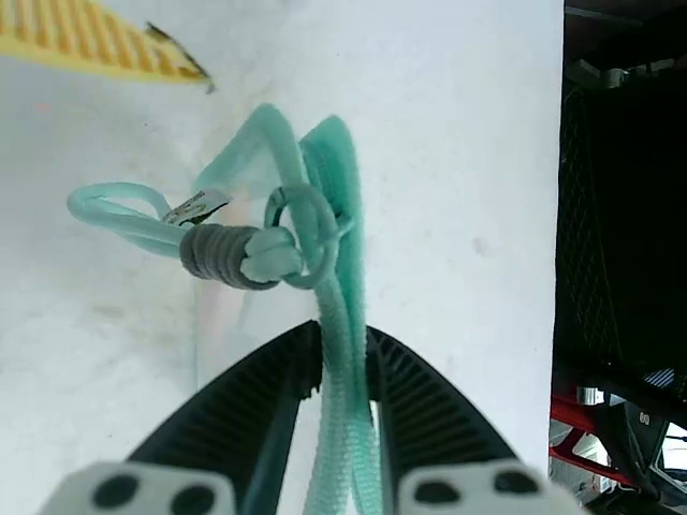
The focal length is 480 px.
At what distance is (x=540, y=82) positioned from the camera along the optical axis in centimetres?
37.1

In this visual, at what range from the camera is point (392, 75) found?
0.309 m

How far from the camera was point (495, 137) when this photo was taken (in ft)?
1.167

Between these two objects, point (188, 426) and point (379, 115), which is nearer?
point (188, 426)

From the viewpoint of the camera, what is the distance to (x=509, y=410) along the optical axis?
40.2 cm

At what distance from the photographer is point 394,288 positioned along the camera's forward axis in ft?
1.085

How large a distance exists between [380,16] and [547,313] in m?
0.268

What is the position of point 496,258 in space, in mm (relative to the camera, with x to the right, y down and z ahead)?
(109, 0, 372)

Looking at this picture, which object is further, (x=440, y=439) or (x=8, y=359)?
(x=8, y=359)

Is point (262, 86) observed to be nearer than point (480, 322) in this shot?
Yes

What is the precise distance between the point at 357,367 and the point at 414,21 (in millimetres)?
264

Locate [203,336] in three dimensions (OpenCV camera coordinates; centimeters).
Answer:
(-8.6, 4.5, 27.7)

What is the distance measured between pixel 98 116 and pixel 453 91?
220 mm

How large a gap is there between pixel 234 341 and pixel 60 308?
0.091m

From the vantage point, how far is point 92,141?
239 mm

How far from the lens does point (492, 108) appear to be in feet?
1.151

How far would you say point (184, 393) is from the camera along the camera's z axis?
276 millimetres

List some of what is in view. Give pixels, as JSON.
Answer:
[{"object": "grey wrap", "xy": [220, 259]}, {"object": "teal cord", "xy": [280, 150]}]
